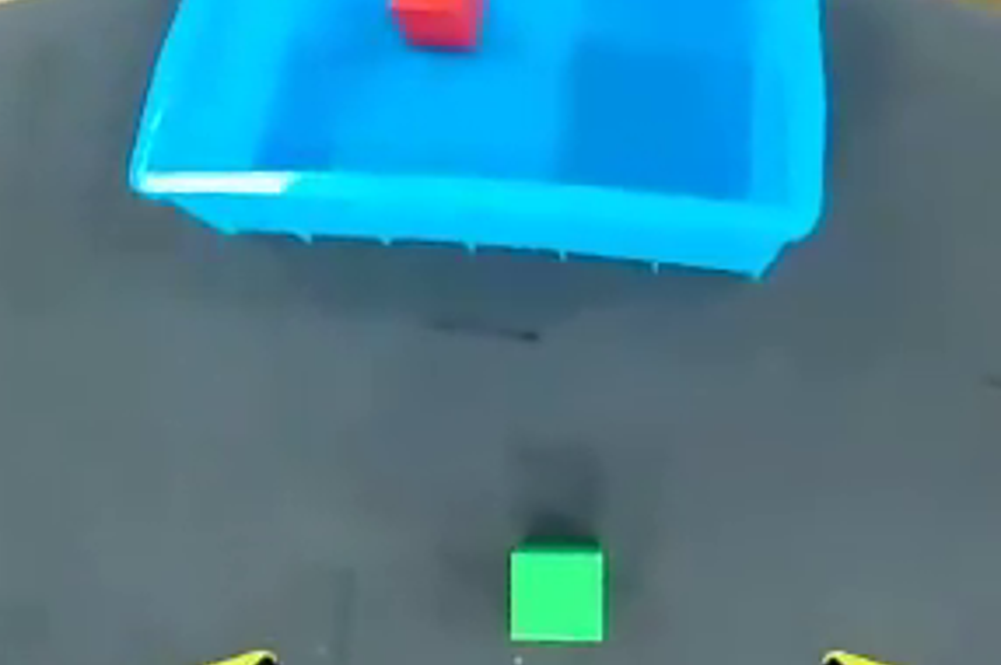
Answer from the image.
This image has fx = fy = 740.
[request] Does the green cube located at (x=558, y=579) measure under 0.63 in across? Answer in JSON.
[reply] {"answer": false}
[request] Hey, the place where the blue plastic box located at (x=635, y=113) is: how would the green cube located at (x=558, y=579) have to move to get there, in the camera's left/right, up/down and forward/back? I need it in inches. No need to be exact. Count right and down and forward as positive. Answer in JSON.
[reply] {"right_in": 1, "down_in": -7, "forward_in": 2}
